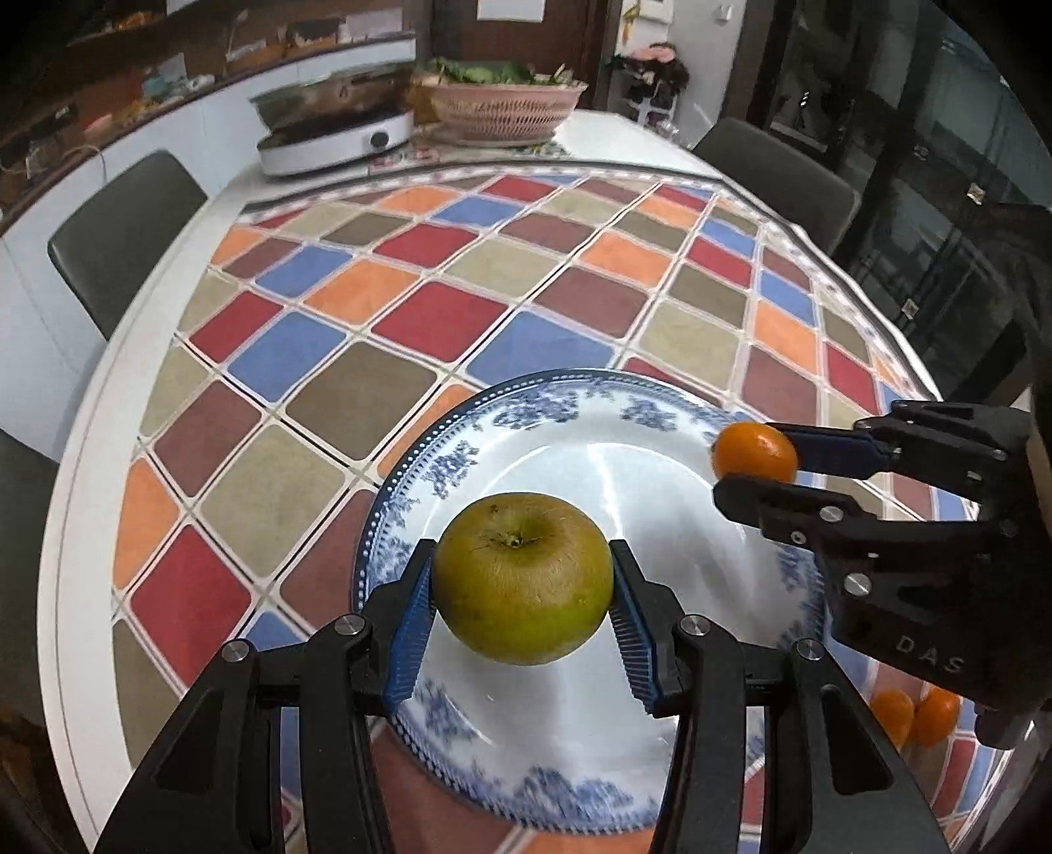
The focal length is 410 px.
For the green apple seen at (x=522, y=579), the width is 2 inches.
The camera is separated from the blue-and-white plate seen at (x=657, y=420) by 8 inches.
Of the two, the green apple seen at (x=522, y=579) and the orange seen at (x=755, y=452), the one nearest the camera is the green apple.
